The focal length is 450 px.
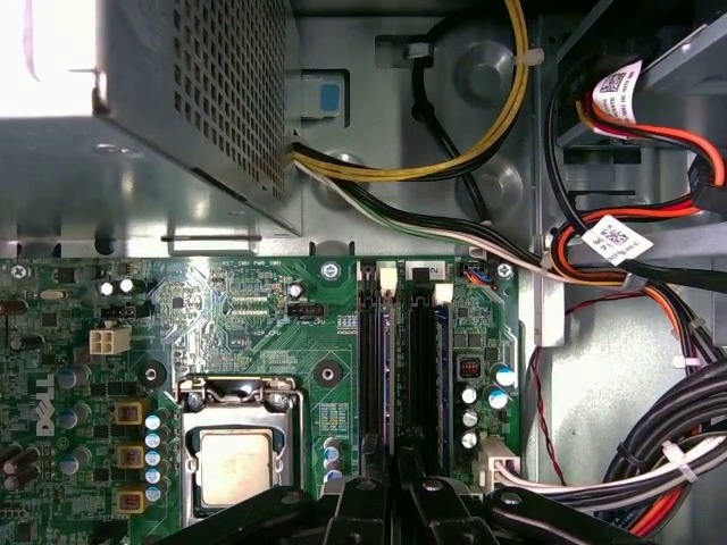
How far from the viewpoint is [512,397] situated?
0.600 ft

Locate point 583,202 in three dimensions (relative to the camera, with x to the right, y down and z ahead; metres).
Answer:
(0.095, -0.033, 0.192)

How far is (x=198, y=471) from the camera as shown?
7.23 inches

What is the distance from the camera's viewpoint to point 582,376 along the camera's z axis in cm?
20.2

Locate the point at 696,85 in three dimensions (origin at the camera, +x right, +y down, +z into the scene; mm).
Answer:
(97, -56, 129)

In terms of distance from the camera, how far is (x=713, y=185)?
114 mm

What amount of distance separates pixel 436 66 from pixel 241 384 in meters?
0.162

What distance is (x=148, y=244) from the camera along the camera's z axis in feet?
0.648

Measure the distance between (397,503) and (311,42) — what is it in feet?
0.612

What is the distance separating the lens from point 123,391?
189mm

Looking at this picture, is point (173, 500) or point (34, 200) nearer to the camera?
point (34, 200)

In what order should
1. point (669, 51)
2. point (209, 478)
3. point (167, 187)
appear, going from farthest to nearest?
point (209, 478)
point (669, 51)
point (167, 187)

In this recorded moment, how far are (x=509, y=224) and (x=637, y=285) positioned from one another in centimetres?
5.8

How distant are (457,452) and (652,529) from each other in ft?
0.219

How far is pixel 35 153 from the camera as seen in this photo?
0.208 feet

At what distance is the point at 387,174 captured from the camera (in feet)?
0.539

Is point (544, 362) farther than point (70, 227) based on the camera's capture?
Yes

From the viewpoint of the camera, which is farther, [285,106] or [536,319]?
[536,319]

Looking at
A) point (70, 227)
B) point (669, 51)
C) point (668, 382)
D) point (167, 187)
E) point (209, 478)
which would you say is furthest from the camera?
point (668, 382)

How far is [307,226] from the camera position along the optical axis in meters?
0.199

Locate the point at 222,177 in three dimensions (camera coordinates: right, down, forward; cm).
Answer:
(-2.8, -2.0, 9.0)

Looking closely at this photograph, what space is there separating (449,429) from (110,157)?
0.451ft

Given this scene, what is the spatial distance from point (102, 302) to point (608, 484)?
20.2 centimetres
